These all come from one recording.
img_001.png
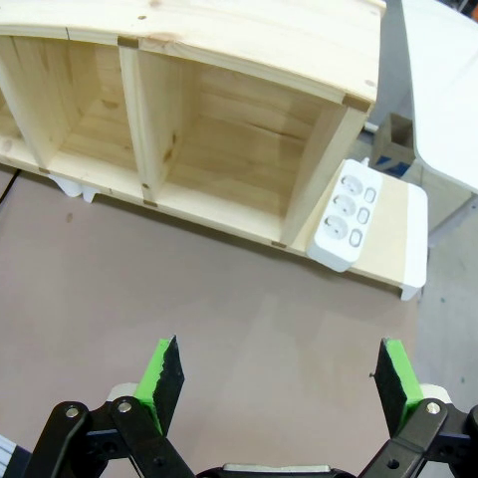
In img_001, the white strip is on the right.
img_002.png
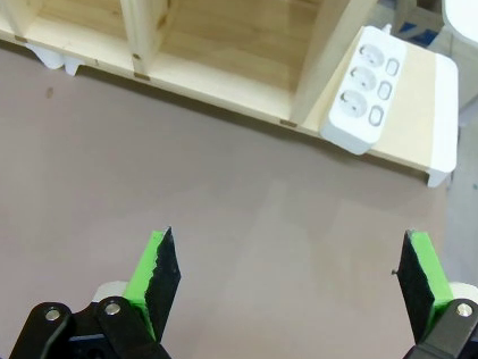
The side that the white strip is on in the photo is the right.
